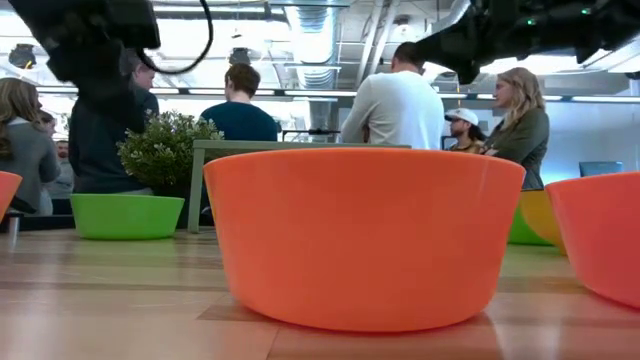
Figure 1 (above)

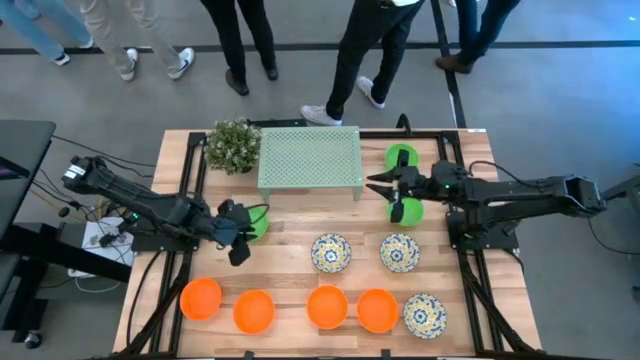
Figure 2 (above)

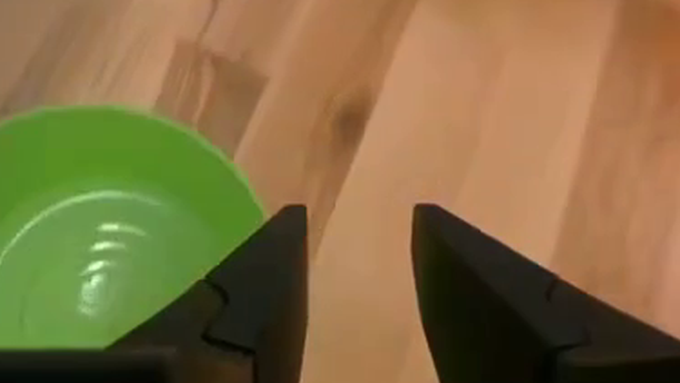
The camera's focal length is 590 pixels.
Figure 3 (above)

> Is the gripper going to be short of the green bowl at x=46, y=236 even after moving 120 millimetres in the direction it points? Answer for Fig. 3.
No
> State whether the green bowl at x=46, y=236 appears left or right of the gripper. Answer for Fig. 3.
I'm going with left.
